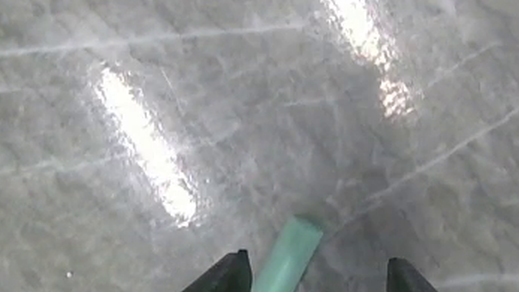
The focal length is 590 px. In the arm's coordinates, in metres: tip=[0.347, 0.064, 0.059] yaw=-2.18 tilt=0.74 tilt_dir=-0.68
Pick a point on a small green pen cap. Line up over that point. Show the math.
Small green pen cap: pixel (287, 262)
Going straight down, the gripper lands at: (316, 234)
Error right in the image ≈ -0.010 m
Error up in the image ≈ -0.009 m
Image right, in the arm's axes = (cos(yaw), sin(yaw)) = (cos(-2.18), sin(-2.18)) = (-0.572, -0.820)
Image up, in the arm's axes = (-sin(yaw), cos(yaw)) = (0.820, -0.572)
Move = error right · image right + error up · image up = -0.010 · (-0.572, -0.820) + (-0.009) · (0.820, -0.572) = (-0.002, 0.013) m
New position = tip + move = (0.347, 0.064) + (-0.002, 0.013) = (0.345, 0.077) m
Distance to move = √((-0.002)² + 0.013²) = 0.013 m
Lined up to begin with (within 0.02 m)? 0.013 < 0.02, so yes
